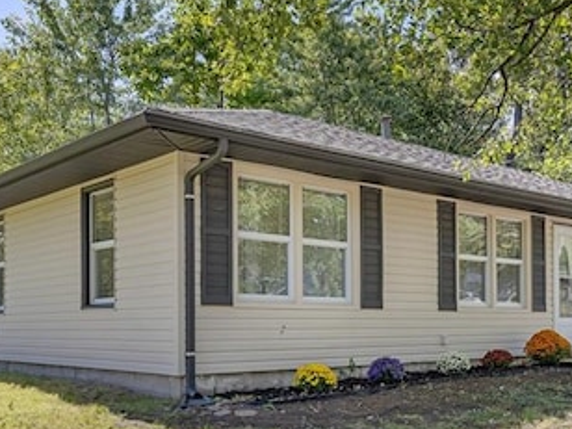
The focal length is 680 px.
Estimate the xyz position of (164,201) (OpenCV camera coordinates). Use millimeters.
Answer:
(-1232, -115, 7317)

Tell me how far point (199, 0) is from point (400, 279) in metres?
4.34

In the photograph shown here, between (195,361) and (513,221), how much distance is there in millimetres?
5866

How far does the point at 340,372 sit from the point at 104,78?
16.7 m

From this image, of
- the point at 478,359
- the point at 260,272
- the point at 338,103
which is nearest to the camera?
the point at 260,272

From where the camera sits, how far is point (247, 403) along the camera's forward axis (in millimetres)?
6552

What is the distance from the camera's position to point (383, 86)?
19.0 metres

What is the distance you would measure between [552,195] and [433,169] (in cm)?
267

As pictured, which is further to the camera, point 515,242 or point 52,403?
point 515,242

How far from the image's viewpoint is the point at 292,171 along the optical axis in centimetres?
787

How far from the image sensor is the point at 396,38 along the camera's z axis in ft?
22.4

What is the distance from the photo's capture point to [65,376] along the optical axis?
9.06 metres

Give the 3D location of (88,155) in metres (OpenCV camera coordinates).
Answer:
(-2.02, -0.59, 7.51)

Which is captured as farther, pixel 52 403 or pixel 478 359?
pixel 478 359

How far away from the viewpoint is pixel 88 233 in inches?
347

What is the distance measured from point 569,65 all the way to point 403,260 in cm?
325

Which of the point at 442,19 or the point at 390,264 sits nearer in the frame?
the point at 442,19

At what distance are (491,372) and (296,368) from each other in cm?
297

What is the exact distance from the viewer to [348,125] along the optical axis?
19.7 metres

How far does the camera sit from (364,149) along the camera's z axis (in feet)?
28.4

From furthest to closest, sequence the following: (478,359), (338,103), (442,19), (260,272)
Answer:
1. (338,103)
2. (478,359)
3. (260,272)
4. (442,19)

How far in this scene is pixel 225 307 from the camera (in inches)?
282

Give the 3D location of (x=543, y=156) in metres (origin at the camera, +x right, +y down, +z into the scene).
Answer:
(3.99, -0.90, 10.27)
